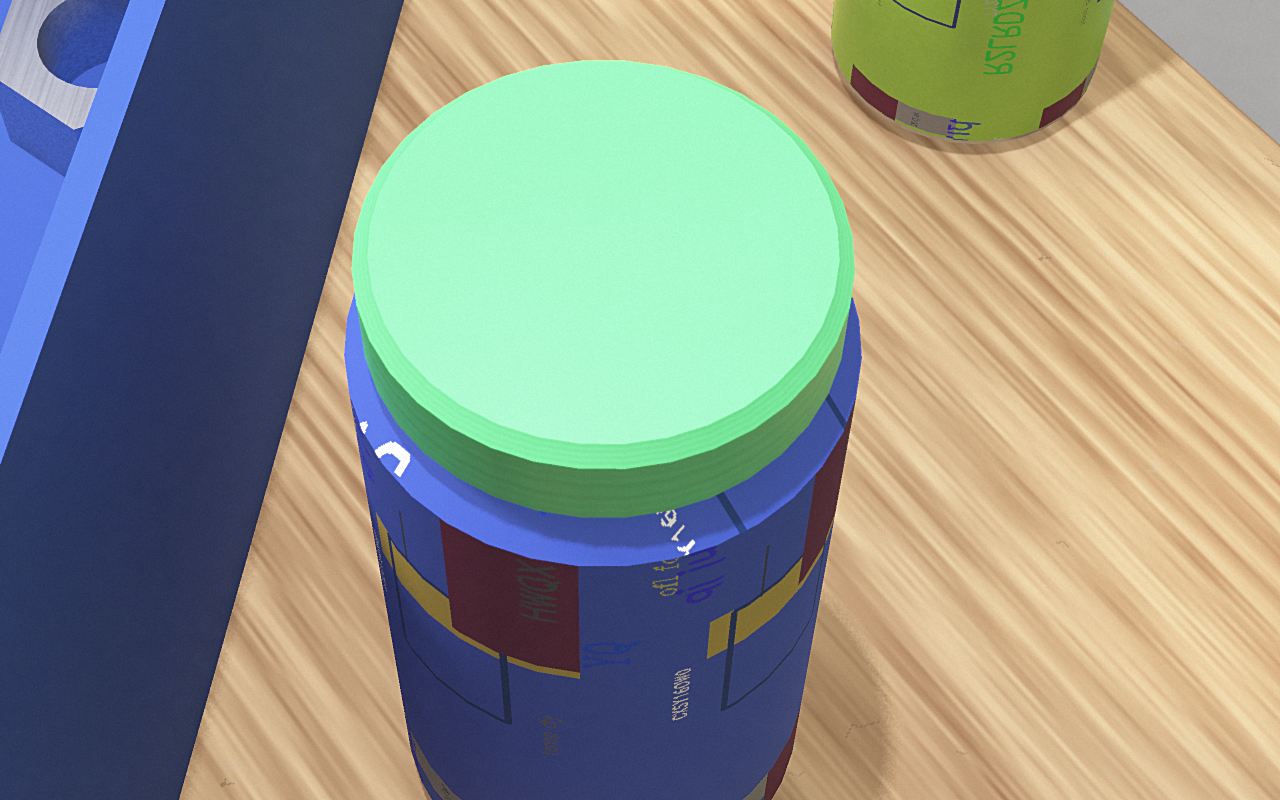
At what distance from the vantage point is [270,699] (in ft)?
1.244

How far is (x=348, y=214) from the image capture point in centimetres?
43.3

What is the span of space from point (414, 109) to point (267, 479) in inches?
3.44

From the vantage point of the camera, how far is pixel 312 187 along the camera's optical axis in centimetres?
40.3

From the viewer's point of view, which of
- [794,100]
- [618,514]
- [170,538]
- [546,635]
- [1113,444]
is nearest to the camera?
[618,514]

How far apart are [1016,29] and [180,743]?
0.193 meters

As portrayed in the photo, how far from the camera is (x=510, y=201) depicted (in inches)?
10.54

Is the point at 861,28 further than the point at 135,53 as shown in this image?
Yes

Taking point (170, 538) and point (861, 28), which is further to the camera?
point (861, 28)

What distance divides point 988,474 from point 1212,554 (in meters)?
0.041

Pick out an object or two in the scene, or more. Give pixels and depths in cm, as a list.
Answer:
- jar (602, 431): 25.1 cm

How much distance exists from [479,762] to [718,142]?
0.340ft

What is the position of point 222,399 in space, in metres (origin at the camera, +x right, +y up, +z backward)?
(-0.066, 0.000, -0.361)

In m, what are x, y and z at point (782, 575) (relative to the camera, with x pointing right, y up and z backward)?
(0.018, -0.022, -0.287)

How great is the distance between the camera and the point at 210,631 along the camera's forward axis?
0.375 metres

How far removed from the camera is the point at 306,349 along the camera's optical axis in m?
0.416

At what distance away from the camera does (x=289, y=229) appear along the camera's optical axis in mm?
390

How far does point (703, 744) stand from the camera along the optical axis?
0.316 m
